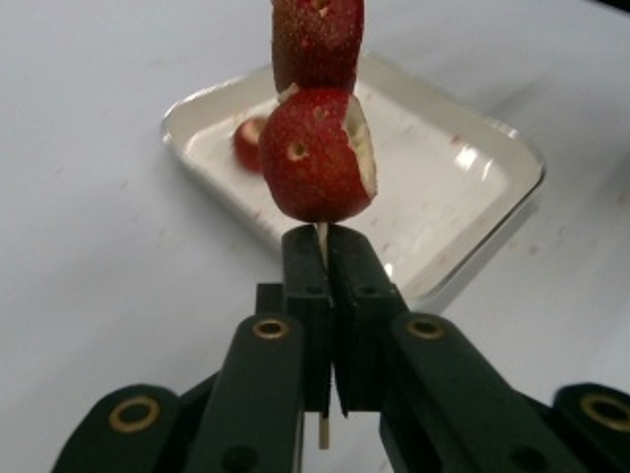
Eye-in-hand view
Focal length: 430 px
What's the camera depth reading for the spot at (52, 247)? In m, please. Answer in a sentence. Judging by eye, the spot at (52, 247) is 0.163 m from the camera.
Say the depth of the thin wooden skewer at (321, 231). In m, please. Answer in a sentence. The thin wooden skewer at (321, 231) appears at a camera distance of 0.091 m.
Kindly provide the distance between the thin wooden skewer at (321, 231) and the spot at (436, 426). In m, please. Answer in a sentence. Measured point to point, the thin wooden skewer at (321, 231) and the spot at (436, 426) are 0.046 m apart.
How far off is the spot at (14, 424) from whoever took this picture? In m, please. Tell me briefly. The depth of the spot at (14, 424) is 0.121 m.
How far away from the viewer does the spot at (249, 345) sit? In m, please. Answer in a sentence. Measured from the camera, the spot at (249, 345) is 0.065 m away.
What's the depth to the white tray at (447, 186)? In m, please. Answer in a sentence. Seen from the camera, the white tray at (447, 186) lies at a depth of 0.224 m.
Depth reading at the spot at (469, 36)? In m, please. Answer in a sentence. The distance from the camera to the spot at (469, 36) is 0.359 m.
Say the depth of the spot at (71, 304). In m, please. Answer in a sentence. The estimated depth of the spot at (71, 304) from the camera is 0.149 m.
